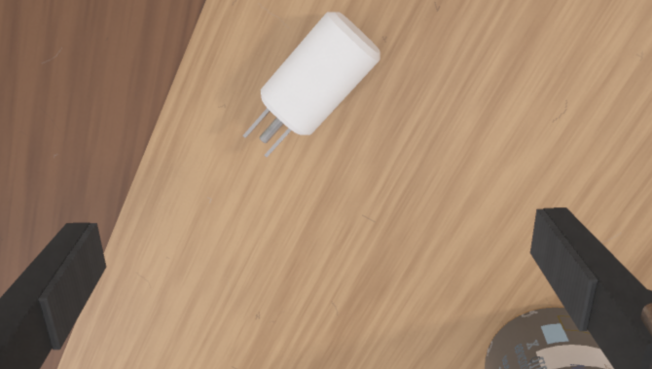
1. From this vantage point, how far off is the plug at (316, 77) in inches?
Close to 9 in.
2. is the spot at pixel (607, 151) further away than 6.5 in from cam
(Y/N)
Y
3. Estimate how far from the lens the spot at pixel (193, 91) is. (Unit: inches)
The spot at pixel (193, 91) sits about 11 in away.
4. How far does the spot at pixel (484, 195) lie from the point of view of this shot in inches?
It's 11 in away.
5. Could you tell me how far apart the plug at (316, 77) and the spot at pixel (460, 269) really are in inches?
Around 5 in.
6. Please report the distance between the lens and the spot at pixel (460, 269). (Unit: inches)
Around 11 in.
